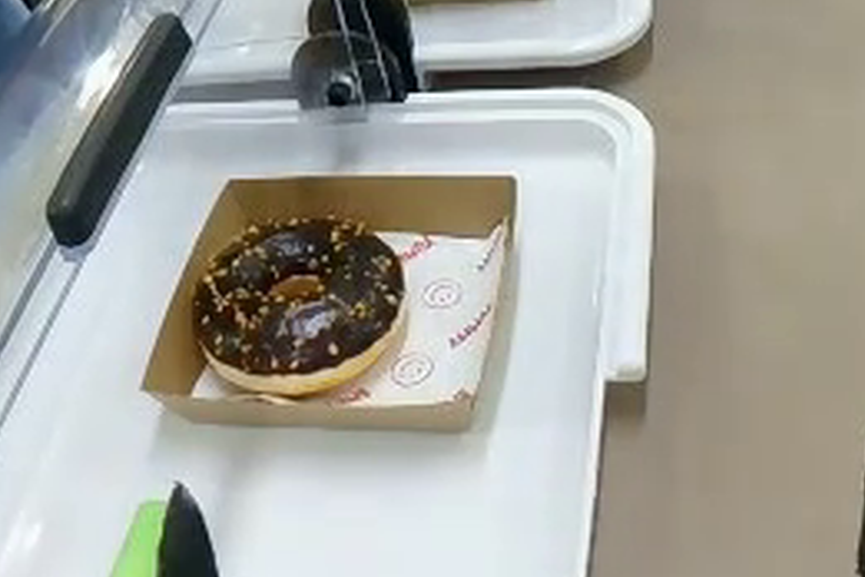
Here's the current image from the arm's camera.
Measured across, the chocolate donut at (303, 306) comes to 9 centimeters.
